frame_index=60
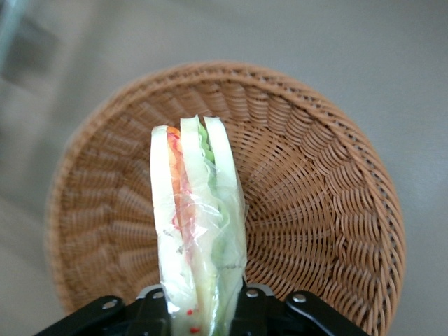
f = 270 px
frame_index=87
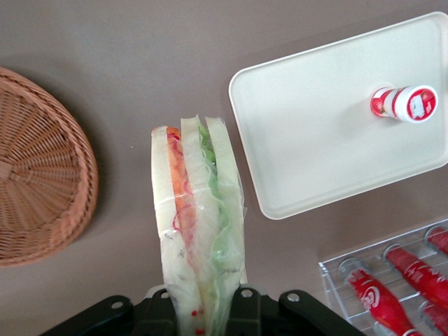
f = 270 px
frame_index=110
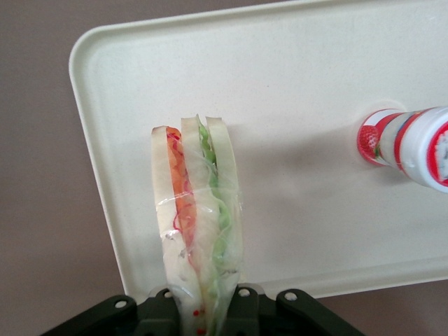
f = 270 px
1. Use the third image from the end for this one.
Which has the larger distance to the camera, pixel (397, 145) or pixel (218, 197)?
pixel (397, 145)
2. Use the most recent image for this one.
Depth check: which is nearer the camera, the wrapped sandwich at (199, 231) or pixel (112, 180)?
the wrapped sandwich at (199, 231)
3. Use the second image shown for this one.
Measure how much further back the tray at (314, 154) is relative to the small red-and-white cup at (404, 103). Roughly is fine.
9cm
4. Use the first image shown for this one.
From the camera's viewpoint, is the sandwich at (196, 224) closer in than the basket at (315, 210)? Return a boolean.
true
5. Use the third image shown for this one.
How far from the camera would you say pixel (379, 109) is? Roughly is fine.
24cm
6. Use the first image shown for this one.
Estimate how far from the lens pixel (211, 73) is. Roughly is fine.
21cm
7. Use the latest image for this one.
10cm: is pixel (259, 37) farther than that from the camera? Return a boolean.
true
